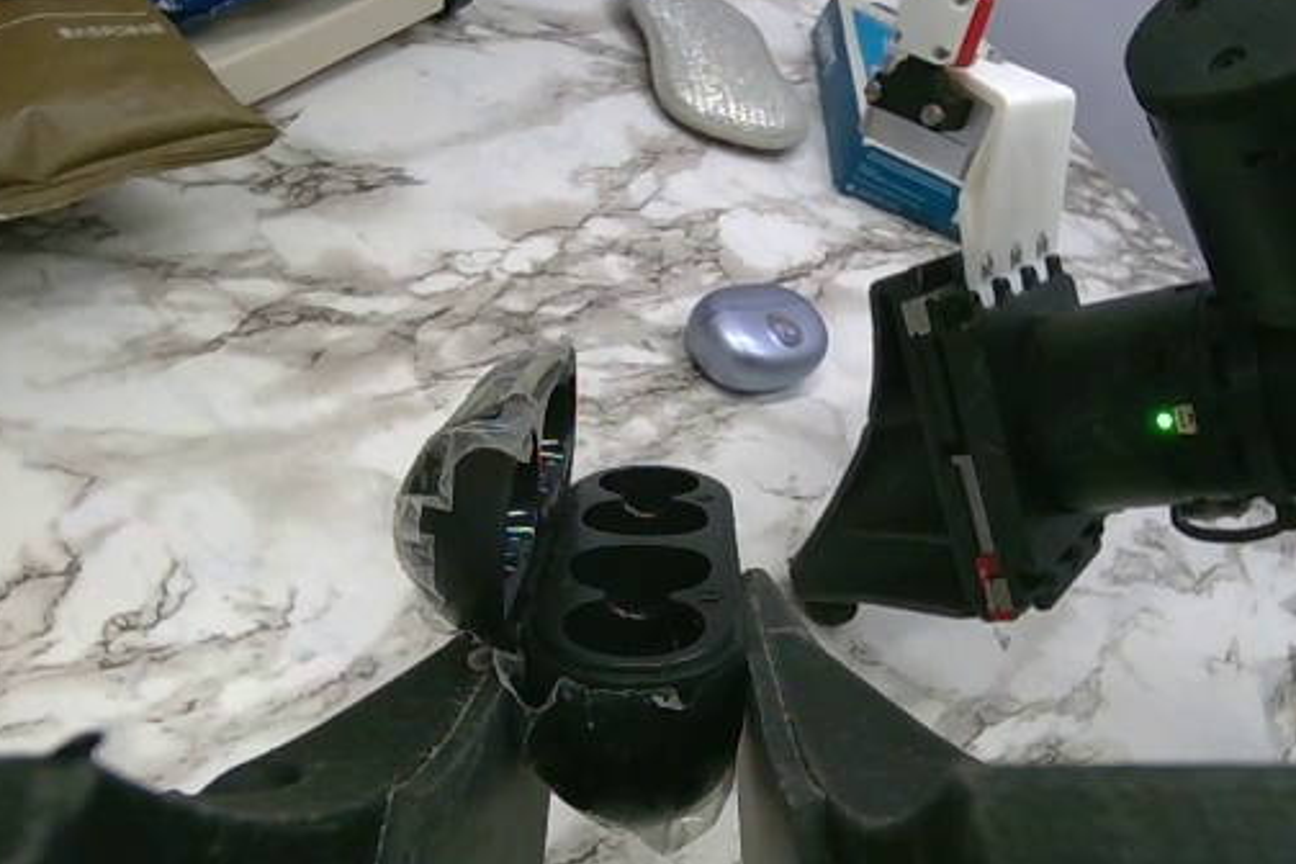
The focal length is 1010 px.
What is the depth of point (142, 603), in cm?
26.7
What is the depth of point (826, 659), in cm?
10.5
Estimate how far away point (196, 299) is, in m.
0.34
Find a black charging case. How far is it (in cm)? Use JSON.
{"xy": [507, 546], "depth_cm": 9.8}
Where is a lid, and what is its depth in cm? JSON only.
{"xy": [479, 495], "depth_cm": 9.5}
